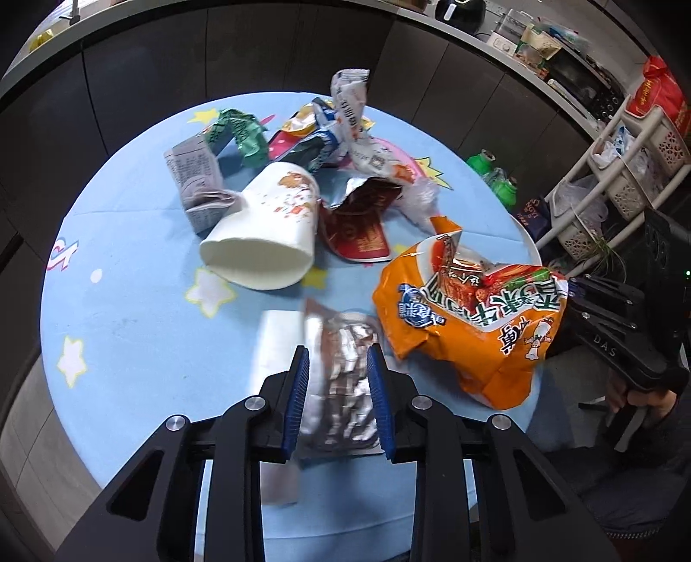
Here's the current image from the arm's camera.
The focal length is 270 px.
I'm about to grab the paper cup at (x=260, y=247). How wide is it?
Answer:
It measures about 92 mm.
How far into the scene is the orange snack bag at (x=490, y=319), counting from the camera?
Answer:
Around 145 mm.
